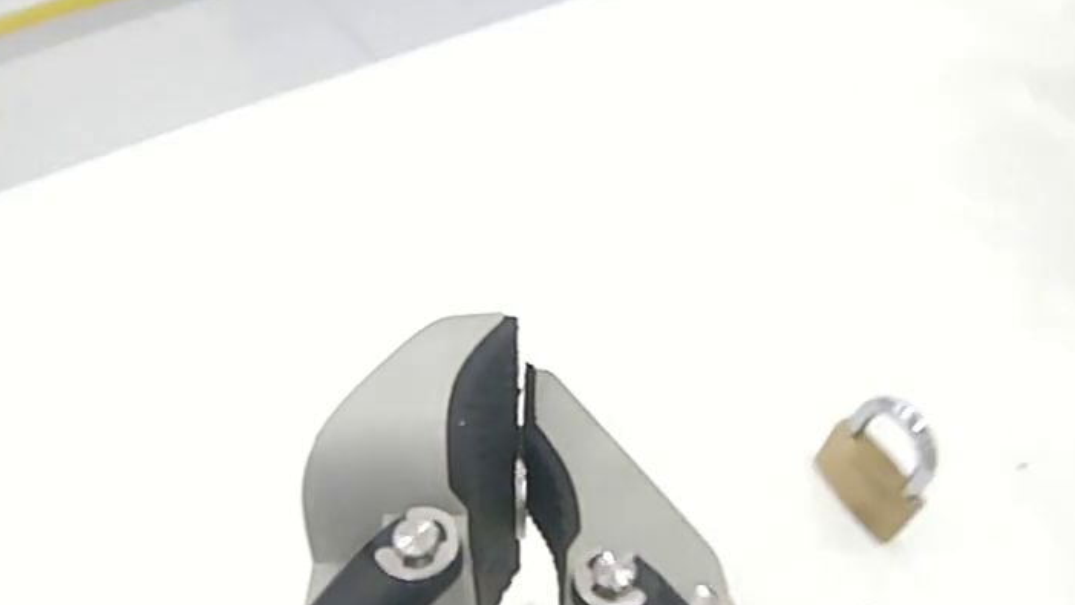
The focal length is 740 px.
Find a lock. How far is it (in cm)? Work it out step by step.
Pixel: (876, 475)
Edge pixels: (848, 416), (919, 508)
Apparent span = sqrt((919 - 848)^2 + (508 - 416)^2) = 116 px
Real span: about 4.3 cm
Distance from the camera = focal length * real span / apparent span = 740 * 4.3 / 116 = 27.4 cm
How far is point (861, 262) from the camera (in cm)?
38.7
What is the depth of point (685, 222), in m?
0.41
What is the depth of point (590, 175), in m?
0.43
